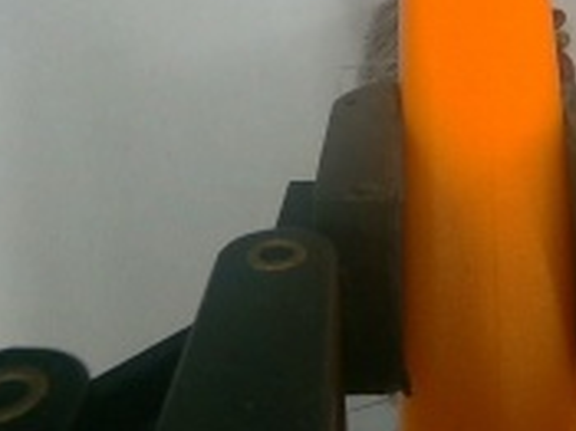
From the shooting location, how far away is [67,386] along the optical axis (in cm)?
6.6

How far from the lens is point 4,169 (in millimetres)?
177

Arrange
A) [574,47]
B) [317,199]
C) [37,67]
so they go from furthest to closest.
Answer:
[37,67] → [574,47] → [317,199]

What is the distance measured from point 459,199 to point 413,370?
2.1 cm

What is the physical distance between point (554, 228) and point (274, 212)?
3.46 inches

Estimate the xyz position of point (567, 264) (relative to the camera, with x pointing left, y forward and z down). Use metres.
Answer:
(-0.034, 0.083, 0.006)

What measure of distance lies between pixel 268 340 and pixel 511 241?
35mm

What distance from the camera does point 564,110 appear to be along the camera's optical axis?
89 millimetres

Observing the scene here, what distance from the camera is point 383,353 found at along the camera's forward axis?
80mm

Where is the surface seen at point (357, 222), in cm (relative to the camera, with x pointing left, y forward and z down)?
(-0.8, 7.7, 0.1)

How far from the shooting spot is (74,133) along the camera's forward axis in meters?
0.176

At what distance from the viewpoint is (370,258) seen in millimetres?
77

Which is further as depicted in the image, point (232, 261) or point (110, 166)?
point (110, 166)

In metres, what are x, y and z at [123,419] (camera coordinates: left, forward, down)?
(0.014, 0.071, 0.018)

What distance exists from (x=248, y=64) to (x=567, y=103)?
9.7 cm

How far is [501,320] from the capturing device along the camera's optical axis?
0.082 metres

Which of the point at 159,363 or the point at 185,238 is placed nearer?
the point at 159,363

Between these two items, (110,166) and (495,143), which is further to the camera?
(110,166)

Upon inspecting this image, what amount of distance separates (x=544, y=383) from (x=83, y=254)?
0.116 metres

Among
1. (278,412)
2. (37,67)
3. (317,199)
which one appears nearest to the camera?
(278,412)

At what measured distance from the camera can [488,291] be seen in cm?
8.2

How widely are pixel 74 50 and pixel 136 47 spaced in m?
0.015

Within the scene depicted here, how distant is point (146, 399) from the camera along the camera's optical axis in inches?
2.88
